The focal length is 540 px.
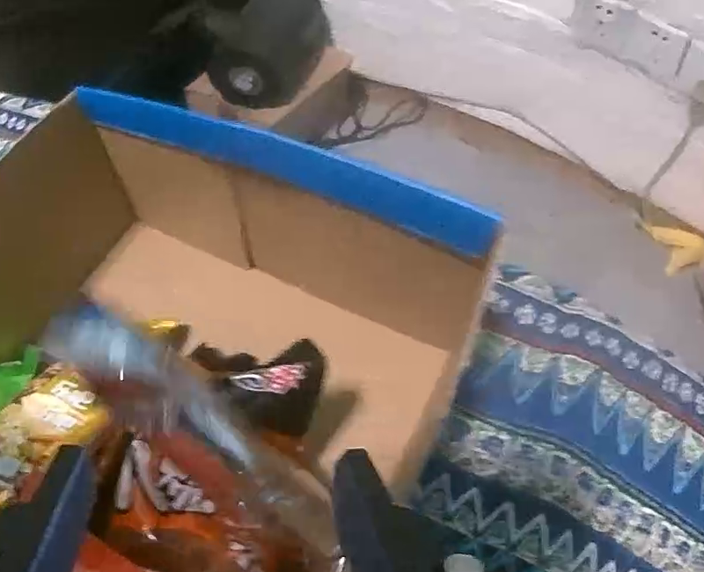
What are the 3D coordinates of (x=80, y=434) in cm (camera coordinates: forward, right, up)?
(19.2, -10.7, -6.0)

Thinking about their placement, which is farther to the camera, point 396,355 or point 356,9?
point 356,9

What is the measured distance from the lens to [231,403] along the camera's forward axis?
202mm

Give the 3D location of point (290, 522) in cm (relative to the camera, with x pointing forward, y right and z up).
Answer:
(19.7, -2.1, -9.2)

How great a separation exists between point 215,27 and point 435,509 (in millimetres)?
712

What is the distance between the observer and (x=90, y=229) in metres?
0.295

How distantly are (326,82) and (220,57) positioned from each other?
18.0cm

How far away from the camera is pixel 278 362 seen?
20.9 cm

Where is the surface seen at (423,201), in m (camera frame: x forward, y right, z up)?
(0.208, 0.029, 0.033)

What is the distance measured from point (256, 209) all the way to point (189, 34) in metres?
0.585

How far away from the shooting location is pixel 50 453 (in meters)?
0.181

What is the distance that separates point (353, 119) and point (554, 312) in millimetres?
697

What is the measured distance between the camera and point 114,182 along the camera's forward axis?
0.983ft

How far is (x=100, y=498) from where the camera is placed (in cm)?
17.5

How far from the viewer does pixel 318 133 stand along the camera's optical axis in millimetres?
870

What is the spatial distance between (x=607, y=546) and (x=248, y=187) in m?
0.254

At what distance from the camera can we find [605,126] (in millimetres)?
765

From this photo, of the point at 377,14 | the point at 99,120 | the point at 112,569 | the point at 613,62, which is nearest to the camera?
the point at 112,569

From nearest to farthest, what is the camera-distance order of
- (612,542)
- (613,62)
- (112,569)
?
1. (112,569)
2. (612,542)
3. (613,62)

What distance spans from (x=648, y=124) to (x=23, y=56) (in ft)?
2.787

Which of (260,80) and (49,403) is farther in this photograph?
(260,80)

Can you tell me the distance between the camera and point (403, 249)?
236mm

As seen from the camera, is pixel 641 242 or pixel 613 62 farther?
pixel 641 242
